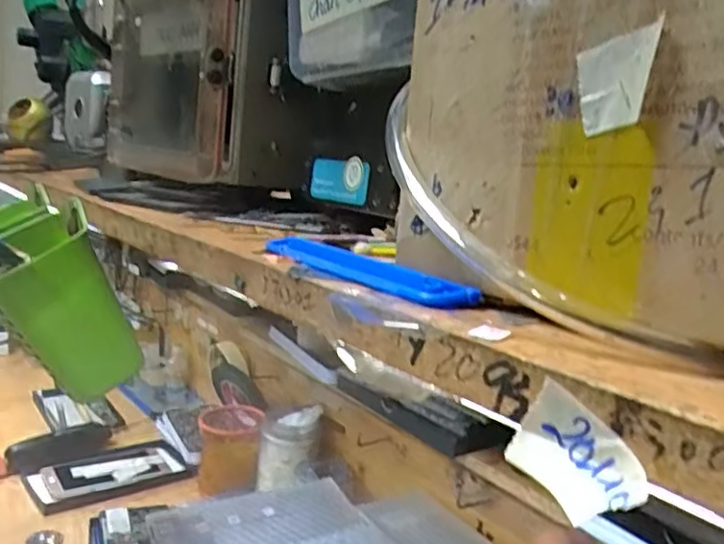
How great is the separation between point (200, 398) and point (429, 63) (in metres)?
0.955

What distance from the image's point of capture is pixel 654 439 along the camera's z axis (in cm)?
13.6

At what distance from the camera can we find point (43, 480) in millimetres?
796

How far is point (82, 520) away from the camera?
0.719 metres

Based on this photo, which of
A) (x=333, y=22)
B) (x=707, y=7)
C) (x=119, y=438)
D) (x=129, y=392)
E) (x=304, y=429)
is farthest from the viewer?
(x=129, y=392)

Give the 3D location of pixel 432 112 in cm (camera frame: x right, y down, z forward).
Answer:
(2.5, -5.6, 22.6)

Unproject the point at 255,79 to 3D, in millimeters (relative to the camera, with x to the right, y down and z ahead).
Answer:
(-71, -129, 432)

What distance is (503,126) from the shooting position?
202 mm

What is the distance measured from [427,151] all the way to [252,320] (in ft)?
2.267

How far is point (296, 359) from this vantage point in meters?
0.757

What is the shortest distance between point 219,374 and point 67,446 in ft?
0.714

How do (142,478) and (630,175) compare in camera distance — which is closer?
(630,175)

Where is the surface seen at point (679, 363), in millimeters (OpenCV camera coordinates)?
(81, 23, 163)

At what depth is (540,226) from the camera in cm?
19.4

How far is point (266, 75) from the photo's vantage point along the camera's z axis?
43.3cm

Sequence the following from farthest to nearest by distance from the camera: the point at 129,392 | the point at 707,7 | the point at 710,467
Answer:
the point at 129,392 > the point at 707,7 > the point at 710,467

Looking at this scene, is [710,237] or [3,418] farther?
[3,418]

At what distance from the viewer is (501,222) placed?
0.206 meters

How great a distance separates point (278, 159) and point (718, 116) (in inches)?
14.40

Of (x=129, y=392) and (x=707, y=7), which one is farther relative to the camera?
(x=129, y=392)

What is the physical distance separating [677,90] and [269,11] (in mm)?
298

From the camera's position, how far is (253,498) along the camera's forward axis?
0.566 meters

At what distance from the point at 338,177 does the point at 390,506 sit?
36.5 centimetres
